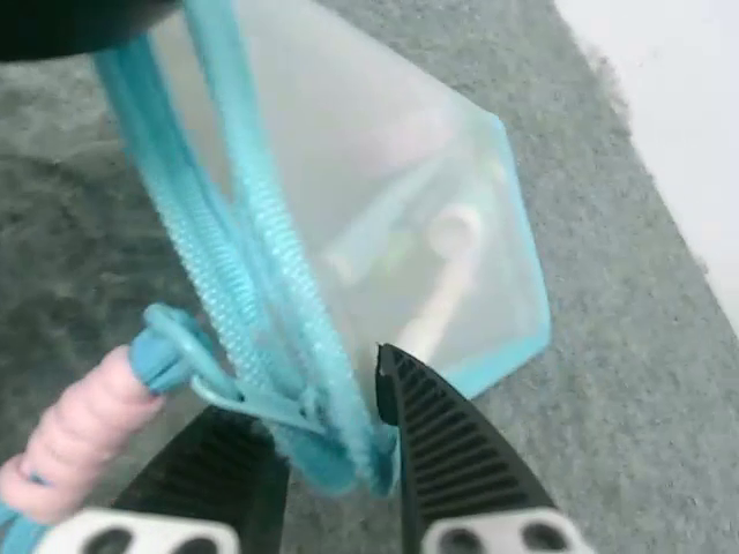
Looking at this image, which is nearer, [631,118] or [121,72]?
[121,72]

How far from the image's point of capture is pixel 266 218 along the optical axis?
9.7cm

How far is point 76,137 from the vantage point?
0.666 feet

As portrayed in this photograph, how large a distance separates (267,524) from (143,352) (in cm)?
3.6

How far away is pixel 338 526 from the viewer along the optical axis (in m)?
0.201

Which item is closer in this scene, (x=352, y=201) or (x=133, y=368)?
(x=133, y=368)

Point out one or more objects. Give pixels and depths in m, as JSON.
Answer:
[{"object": "pale wall", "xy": [682, 104], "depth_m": 0.382}, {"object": "pink bead", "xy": [74, 427], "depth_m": 0.094}]

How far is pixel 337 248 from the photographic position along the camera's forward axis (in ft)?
0.653

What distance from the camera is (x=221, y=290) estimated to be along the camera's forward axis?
0.321 ft

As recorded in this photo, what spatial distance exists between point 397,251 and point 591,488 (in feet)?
0.521

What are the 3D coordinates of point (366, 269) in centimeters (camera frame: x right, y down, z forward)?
(-0.5, -0.3, 20.2)

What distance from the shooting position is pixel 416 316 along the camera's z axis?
0.679 ft

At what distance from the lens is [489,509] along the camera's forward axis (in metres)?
0.078

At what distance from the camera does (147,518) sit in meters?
0.071

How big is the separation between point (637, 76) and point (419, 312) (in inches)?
12.09

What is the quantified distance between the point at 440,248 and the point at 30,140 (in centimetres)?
16.4

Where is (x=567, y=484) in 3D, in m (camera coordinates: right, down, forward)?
(0.091, 0.100, 0.253)

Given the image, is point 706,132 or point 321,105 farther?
point 706,132
